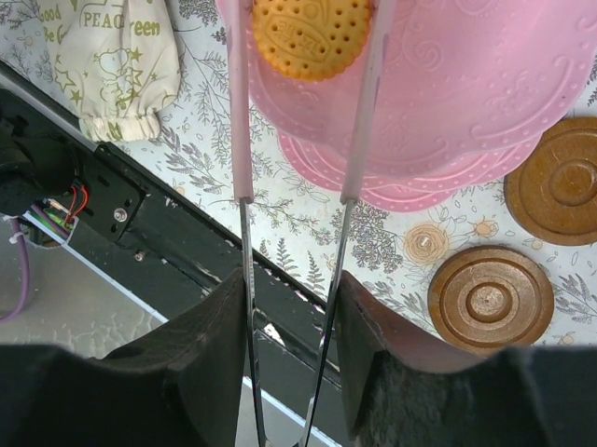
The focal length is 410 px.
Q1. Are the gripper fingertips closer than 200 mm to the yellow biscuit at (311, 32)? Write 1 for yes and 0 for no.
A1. 1

